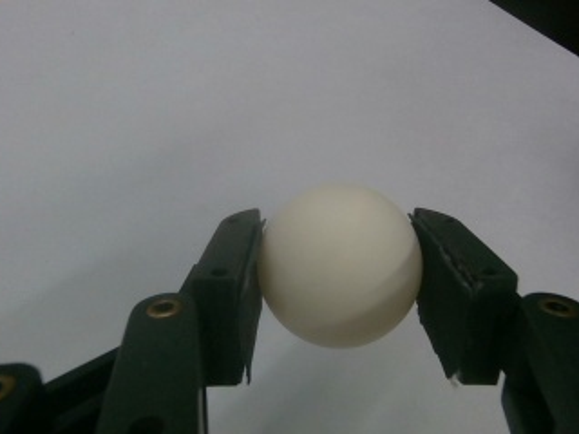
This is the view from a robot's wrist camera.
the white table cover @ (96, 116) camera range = 222 millimeters
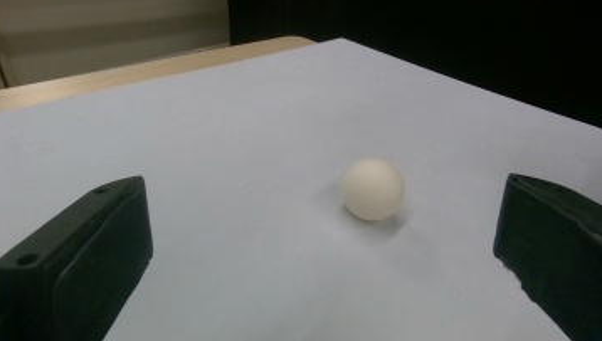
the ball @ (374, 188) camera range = 221 millimeters
